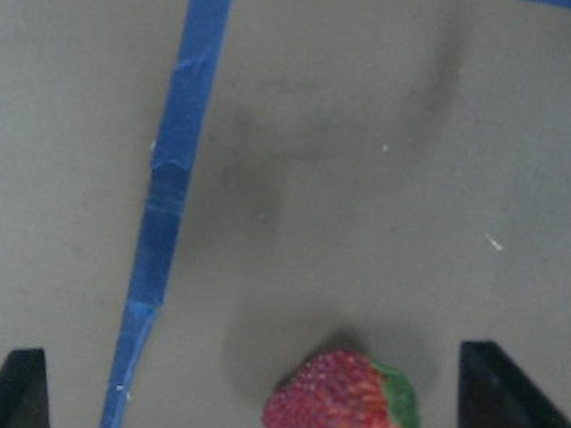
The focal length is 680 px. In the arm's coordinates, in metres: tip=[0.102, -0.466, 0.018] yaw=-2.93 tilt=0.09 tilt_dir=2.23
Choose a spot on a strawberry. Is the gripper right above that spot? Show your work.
Strawberry: pixel (345, 409)
Where the gripper would land: (239, 315)
Gap right in the picture ≈ 0.024 m
Gap up in the picture ≈ -0.014 m
Picture right, in the arm's axes = (cos(yaw), sin(yaw)) = (cos(-2.93), sin(-2.93)) = (-0.978, -0.210)
Picture up, in the arm's axes = (-sin(yaw), cos(yaw)) = (0.210, -0.978)
Move = gap right × picture right + gap up × picture up = 0.024 × (-0.978, -0.210) + (-0.014) × (0.210, -0.978) = (-0.026, 0.009) m
Target = tip + move = (0.102, -0.466) + (-0.026, 0.009) = (0.076, -0.457) m
Distance to move = √((-0.026)² + 0.009²) = 0.028 m
Lined up (within 0.02 m)? 0.028 ≥ 0.02, so no
